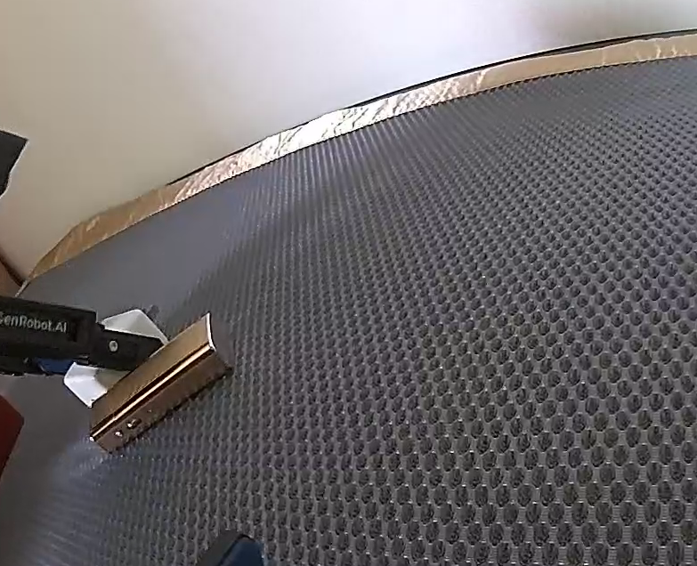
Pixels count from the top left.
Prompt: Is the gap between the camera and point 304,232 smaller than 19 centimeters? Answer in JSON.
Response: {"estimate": false}

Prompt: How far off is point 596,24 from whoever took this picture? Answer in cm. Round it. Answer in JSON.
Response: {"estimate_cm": 32}

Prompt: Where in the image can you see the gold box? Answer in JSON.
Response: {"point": [164, 392]}

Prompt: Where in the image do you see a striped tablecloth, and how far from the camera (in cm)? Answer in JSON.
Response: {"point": null, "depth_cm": null}

